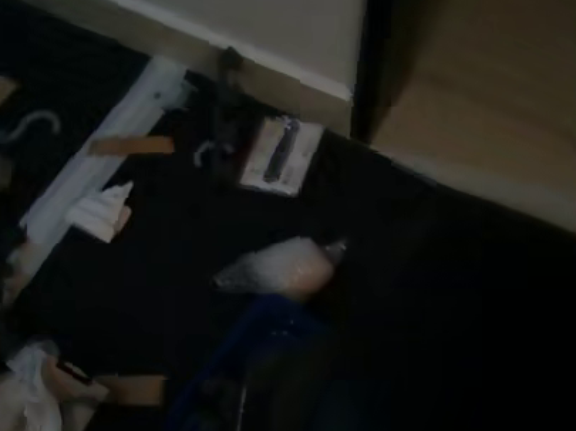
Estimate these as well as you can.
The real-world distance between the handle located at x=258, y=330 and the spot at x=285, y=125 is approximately 258 mm.
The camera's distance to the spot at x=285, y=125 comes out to 706 mm.
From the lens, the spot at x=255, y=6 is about 641 mm away.
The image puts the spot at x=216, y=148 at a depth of 685 mm.
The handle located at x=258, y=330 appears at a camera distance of 585 mm.
